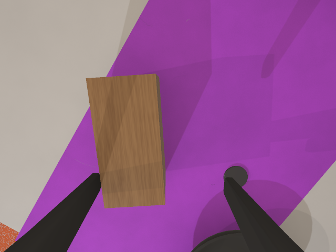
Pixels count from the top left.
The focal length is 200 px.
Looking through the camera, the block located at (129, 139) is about 13 cm away.
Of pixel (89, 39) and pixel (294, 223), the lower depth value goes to pixel (89, 39).
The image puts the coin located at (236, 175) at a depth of 19 cm.
